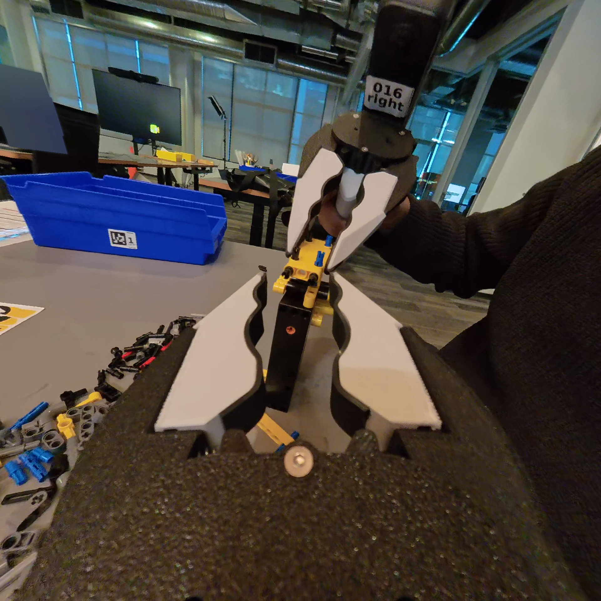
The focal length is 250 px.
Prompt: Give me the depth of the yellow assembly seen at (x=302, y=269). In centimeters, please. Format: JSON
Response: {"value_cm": 15.8}

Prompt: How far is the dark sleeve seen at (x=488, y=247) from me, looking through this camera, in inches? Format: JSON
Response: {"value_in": 14.0}

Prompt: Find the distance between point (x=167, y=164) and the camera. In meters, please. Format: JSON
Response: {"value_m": 3.108}

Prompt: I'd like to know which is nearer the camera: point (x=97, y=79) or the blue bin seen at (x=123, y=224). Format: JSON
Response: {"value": "blue bin seen at (x=123, y=224)"}

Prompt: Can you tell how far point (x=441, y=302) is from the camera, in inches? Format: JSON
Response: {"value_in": 101.0}

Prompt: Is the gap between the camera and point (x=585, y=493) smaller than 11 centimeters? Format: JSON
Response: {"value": false}

